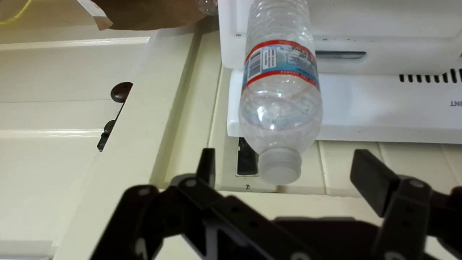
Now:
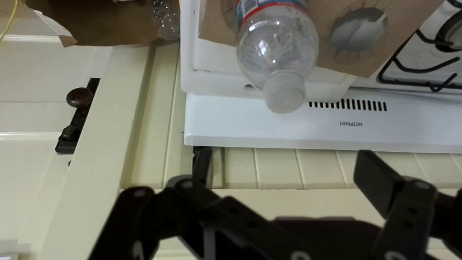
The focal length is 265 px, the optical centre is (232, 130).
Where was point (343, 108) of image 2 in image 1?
[454, 82]
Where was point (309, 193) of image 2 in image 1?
hidden
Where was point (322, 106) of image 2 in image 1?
[420, 80]
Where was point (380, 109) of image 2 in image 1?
out of view
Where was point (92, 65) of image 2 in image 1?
[140, 62]
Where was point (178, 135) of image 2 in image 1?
[223, 126]
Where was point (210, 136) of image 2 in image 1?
hidden
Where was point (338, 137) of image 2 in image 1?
[448, 124]
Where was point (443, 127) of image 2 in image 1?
out of view
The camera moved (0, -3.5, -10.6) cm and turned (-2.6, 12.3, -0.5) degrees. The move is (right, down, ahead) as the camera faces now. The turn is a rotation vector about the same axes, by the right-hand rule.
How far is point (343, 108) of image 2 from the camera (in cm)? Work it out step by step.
In image 1: (454, 82)
Lens distortion: small
Corrected for the turn = (454, 82) rotated by (2.6, -12.3, 0.5) degrees = (373, 78)
Disparity in x = 373 - 343 = 30 px
Pixels from centre = 373 - 232 = 141 px
Depth = (focal length * move right - pixels from centre * move ahead) / disparity = (265 * 0 - 141 * (-10.6)) / 30 = (0 - (-1494.6)) / 30 = 1494.6 / 30 = 49.8 cm
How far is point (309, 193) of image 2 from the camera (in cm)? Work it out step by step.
In image 1: hidden, so can't triangulate
Estimated depth: about 45.8 cm
